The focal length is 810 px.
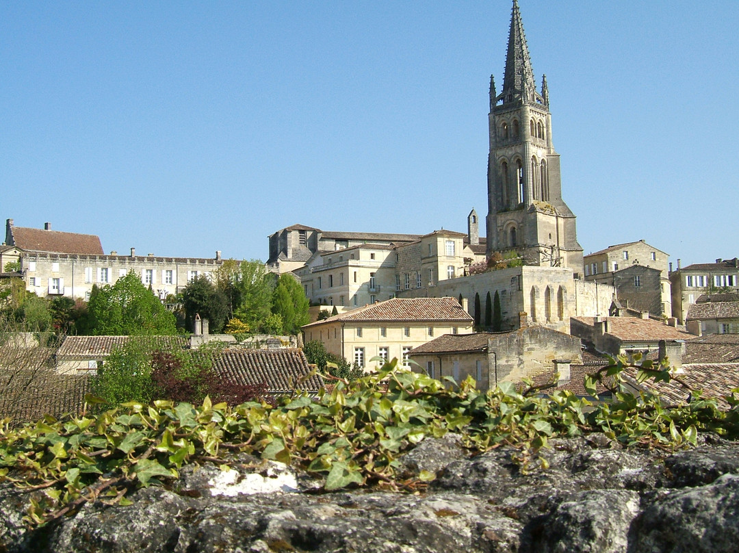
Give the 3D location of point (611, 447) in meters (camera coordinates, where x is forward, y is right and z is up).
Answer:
(3.40, 1.02, -0.72)

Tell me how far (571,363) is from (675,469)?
99.0 ft

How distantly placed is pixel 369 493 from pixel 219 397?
2390 centimetres

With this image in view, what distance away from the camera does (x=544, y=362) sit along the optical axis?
3478cm

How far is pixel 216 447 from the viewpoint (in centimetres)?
320

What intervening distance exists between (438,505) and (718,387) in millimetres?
15778

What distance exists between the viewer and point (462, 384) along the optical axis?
388 cm

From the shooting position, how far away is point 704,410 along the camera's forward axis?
3689mm

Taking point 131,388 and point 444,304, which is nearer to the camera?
point 131,388

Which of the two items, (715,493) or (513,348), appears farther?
(513,348)

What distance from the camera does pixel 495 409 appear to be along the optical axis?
370cm

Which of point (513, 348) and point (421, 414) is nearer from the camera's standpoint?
point (421, 414)

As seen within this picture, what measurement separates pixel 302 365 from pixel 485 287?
42.0m

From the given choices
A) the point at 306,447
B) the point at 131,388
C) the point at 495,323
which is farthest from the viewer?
the point at 495,323

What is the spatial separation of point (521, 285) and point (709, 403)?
66.7 m

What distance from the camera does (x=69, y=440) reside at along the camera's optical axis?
3334mm

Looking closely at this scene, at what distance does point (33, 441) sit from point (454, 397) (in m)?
1.89

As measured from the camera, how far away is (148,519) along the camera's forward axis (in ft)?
9.31

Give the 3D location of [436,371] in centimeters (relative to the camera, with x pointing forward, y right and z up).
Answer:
(3853, 322, -456)

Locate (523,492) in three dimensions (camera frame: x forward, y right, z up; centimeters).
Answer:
(308, 59, -82)

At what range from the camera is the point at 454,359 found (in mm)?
37188

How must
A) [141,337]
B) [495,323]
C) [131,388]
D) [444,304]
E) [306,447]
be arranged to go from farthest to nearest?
1. [495,323]
2. [444,304]
3. [141,337]
4. [131,388]
5. [306,447]

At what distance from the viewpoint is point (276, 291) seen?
7925 centimetres
